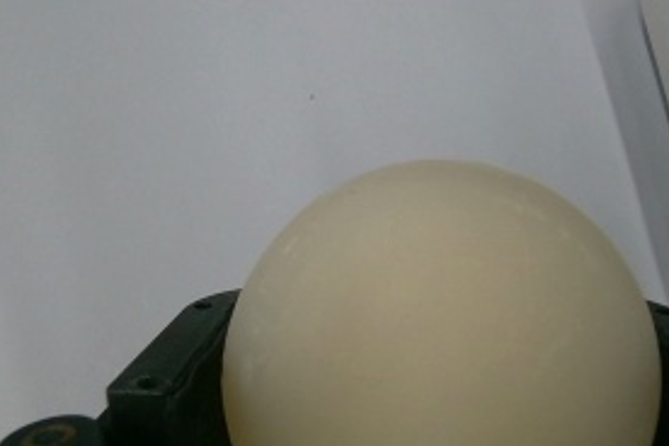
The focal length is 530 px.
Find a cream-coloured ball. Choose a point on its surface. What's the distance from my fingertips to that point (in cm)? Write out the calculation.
Where the fingertips would meet: pixel (414, 314), depth ≈ 11.2 cm
Cream-coloured ball: pixel (442, 355), depth ≈ 6.1 cm
Forward = object depth − fingertip depth = 6.1 − 11.2 = -5.1 cm
Right of the fingertips ≈ -0.1 cm
Down from the fingertips ≈ 0.2 cm
Straight-line distance = √(forward² + right² + down²) = √((-5.1)² + (-0.1)² + 0.2²) = 5.1 cm
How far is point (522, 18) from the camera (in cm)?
17.2
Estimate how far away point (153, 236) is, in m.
0.173
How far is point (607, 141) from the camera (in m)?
0.168
